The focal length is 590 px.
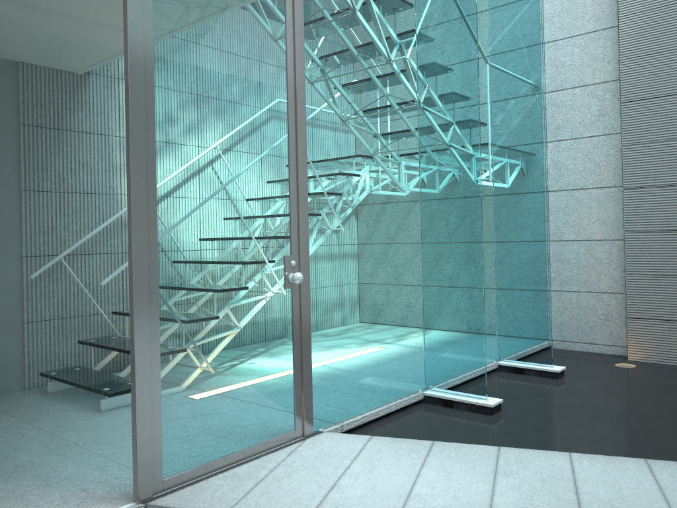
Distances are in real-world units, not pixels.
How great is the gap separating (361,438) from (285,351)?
1.67 ft

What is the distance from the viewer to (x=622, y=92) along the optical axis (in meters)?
4.24

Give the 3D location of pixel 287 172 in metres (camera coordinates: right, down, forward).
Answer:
(-0.22, -0.26, 2.55)

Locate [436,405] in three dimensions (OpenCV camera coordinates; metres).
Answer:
(0.54, 0.95, 3.22)

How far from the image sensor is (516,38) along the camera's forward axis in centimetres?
395

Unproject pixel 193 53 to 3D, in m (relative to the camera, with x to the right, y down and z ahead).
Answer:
(-0.54, -0.67, 2.19)

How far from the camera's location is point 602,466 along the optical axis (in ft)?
7.16

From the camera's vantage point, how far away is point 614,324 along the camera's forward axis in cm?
446

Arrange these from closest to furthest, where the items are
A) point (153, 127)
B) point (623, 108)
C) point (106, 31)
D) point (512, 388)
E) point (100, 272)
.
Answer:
point (153, 127) < point (106, 31) < point (512, 388) < point (100, 272) < point (623, 108)

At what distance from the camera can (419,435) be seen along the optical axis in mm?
2749

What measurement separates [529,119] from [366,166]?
1.52 metres

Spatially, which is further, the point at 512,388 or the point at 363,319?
the point at 512,388

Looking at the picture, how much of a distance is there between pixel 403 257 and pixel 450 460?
120cm

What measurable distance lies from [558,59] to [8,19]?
387 cm

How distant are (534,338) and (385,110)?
1882mm

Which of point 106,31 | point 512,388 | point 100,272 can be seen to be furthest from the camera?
point 100,272

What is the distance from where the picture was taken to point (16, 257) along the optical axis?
3.55 metres

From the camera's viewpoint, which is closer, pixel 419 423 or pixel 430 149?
pixel 419 423

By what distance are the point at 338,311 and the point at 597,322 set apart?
268cm

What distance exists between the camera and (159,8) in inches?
81.9

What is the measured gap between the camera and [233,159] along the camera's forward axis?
2.32 m

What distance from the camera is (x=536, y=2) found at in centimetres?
386

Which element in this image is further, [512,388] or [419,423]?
[512,388]
